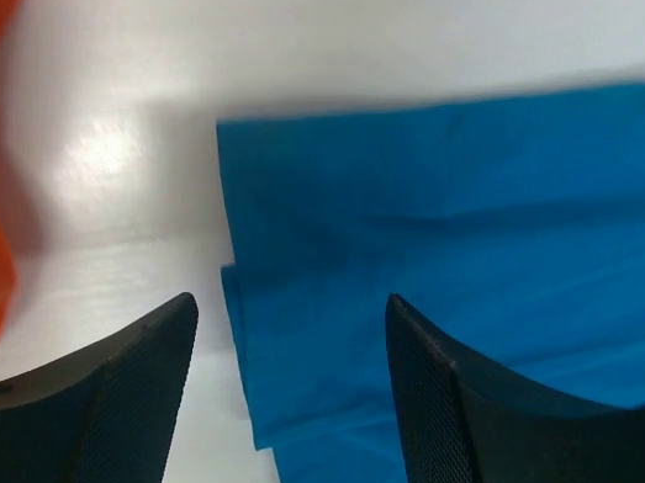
what depth is the point at column 180, row 436 at
Answer:
20.2 centimeters
Range to the point at column 133, row 17?
Answer:
15.3 centimeters
does the point at column 597, row 449 sit closer to the lens than the point at column 512, row 35 does
Reply YES or NO.
Answer:
YES
Find the distance between the point at column 432, row 53 and the camera.
Answer:
17.1 centimeters
Work out how far the point at column 419, row 52 is from the point at column 180, row 436.
Answer:
17.9 centimeters
In the actual world, the point at column 133, row 17 is how far from the point at column 432, row 53?
Answer:
10.1 centimeters
